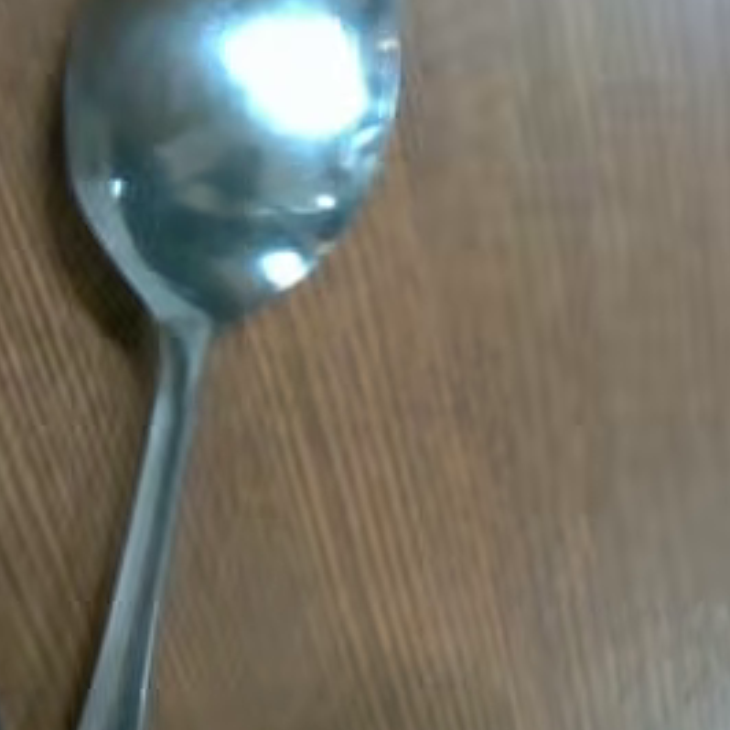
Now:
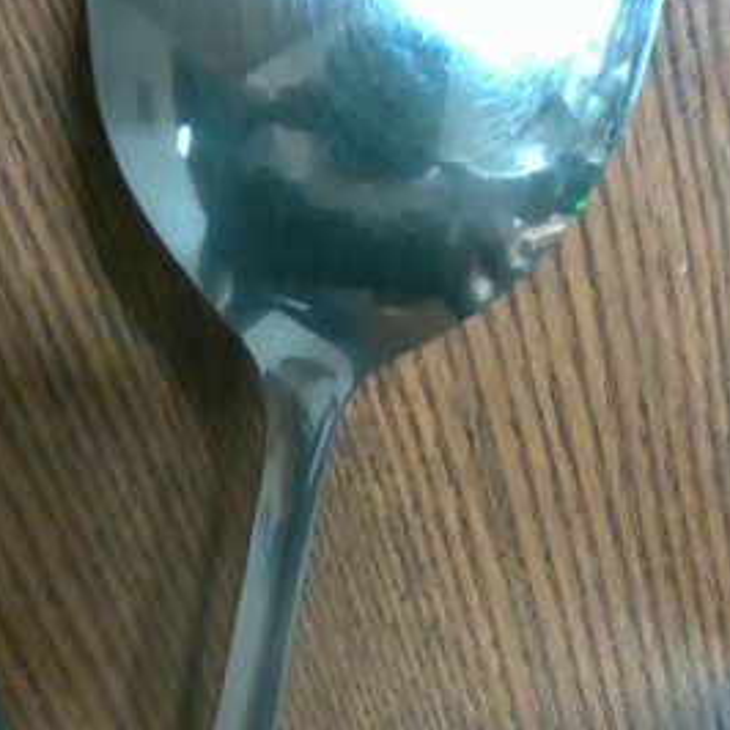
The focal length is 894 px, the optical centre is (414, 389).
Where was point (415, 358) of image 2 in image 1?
[257, 320]
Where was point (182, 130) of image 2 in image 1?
[116, 180]
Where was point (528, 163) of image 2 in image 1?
[322, 204]
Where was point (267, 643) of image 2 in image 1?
[161, 518]
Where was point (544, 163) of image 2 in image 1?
[331, 205]
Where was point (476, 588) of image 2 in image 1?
[300, 483]
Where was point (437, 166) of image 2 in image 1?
[264, 207]
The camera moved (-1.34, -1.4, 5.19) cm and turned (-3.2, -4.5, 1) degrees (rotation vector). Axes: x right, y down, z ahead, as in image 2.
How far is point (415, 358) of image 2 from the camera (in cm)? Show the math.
Match in image 1: (257, 320)
Lens distortion: small
With the camera's turn undone = (257, 320) rotated by (3.2, 4.5, -1) degrees = (326, 273)
Parallax in x = 326 - 415 = -89 px
Pixels from centre = 326 - 414 = -88 px
Depth = (focal length × move right - pixels from centre × move ahead) / parallax = (894 × (-1.34) - (-88) × 5.19) / (-89) = (-1197.96 - (-456.72)) / (-89) = -741.24 / (-89) = 8.3 cm
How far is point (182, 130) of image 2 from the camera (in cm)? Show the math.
Match in image 1: (116, 180)
Lens distortion: small
With the camera's turn undone = (116, 180) rotated by (3.2, 4.5, -1) degrees = (185, 137)
Parallax in y = 137 - 130 = 7 px, too small to triangulate
Depth ≈ 7.0 cm
